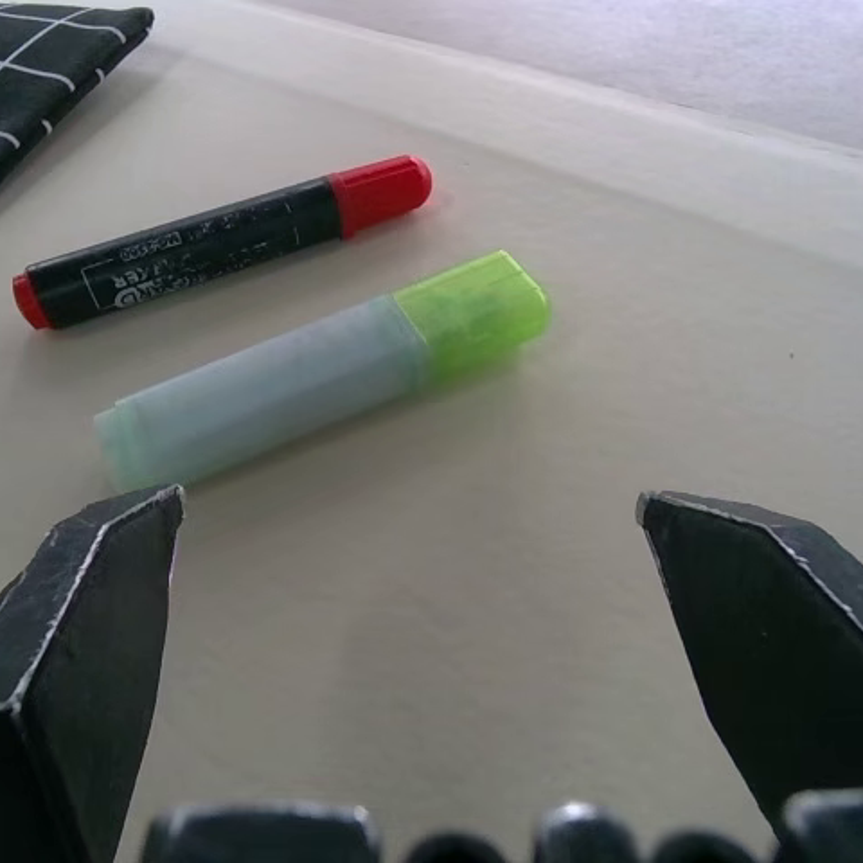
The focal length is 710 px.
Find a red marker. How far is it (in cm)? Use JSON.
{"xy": [71, 288], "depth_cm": 18.6}
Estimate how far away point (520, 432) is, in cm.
15.9
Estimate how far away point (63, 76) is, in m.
0.249
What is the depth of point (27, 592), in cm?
6.6
